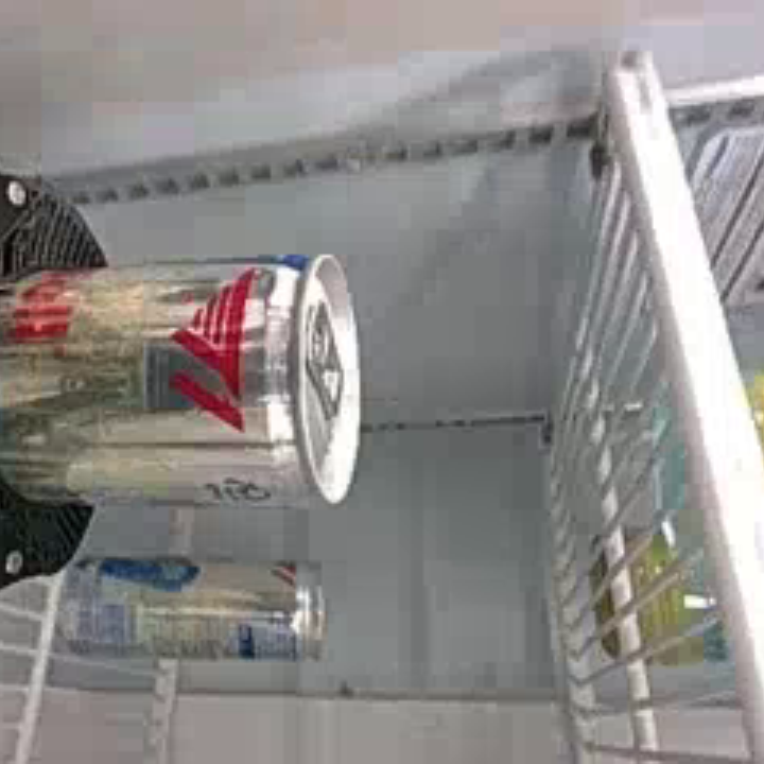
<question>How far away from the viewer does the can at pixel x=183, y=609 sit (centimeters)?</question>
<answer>Maybe 35.0cm.</answer>
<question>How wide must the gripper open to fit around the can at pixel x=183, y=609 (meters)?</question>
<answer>0.047m wide.</answer>
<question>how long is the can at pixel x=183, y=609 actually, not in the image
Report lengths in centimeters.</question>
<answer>13.5cm end to end.</answer>
